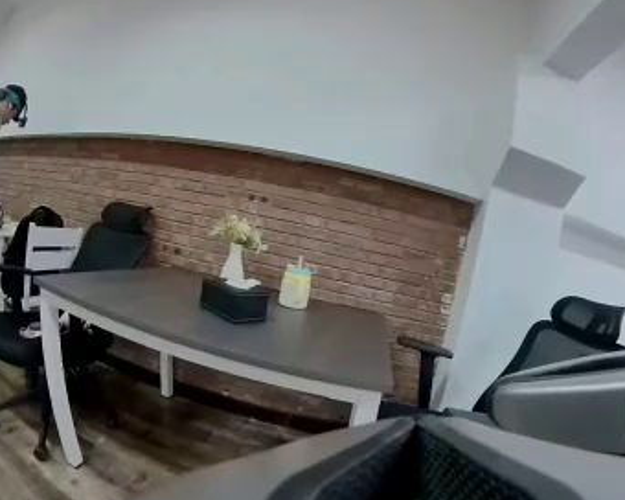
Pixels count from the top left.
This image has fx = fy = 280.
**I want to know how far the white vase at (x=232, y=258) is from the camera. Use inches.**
About 52.2 inches.

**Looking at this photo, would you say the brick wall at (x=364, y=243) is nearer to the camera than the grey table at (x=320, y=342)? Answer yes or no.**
no

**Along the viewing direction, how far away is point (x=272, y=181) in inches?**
Point (x=272, y=181) sits about 59.5 inches away.

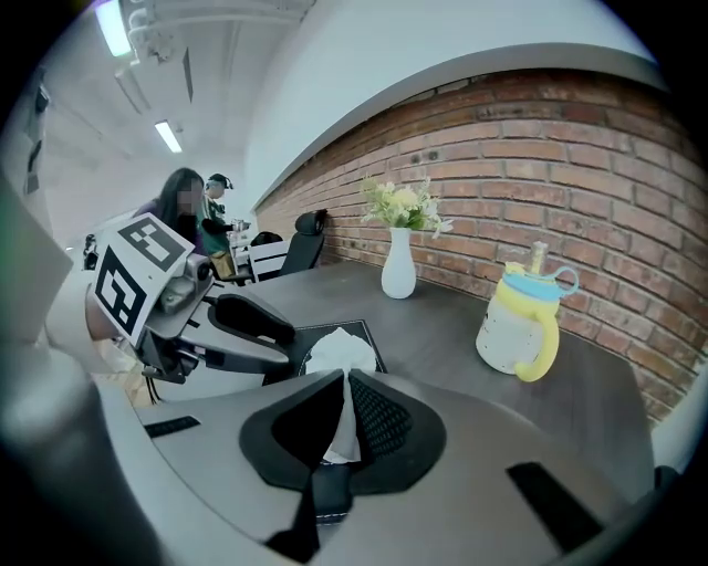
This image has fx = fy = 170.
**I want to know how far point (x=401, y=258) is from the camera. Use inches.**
About 17.9 inches.

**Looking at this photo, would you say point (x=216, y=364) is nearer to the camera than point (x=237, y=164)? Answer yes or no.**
yes

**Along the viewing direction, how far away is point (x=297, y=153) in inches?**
Point (x=297, y=153) sits about 35.7 inches away.

